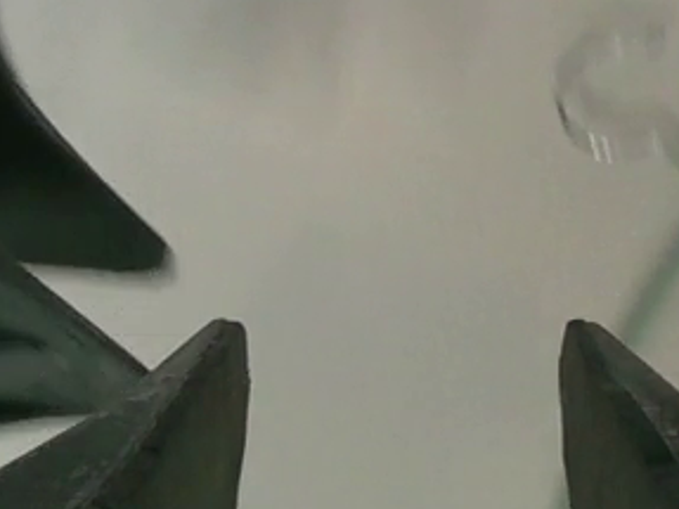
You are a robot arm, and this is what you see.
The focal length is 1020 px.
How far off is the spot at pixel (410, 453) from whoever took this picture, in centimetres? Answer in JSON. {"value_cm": 42.5}
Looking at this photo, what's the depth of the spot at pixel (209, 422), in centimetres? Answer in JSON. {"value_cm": 11.8}
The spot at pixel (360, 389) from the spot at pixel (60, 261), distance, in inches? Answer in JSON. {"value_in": 5.4}
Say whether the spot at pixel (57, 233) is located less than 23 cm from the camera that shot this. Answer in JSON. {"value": false}
